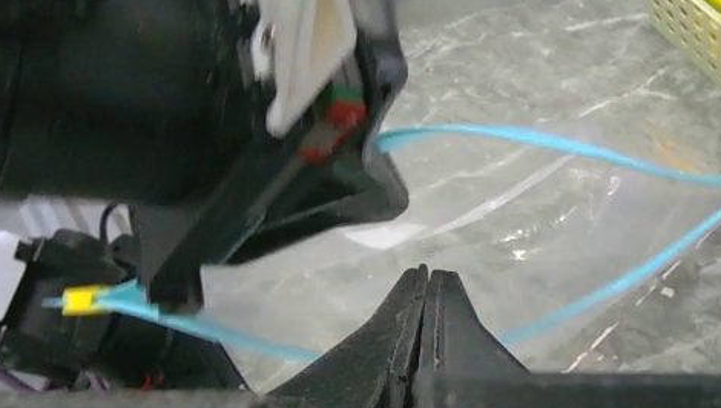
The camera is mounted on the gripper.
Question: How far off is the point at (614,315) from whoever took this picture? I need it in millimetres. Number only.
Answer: 411

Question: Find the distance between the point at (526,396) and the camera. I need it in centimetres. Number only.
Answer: 3.3

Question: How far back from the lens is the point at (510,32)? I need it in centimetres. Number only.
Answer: 53.7

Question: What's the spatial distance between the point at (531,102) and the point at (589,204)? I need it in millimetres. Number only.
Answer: 100

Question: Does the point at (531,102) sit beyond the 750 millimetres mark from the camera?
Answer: no

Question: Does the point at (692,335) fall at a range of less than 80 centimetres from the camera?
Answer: yes

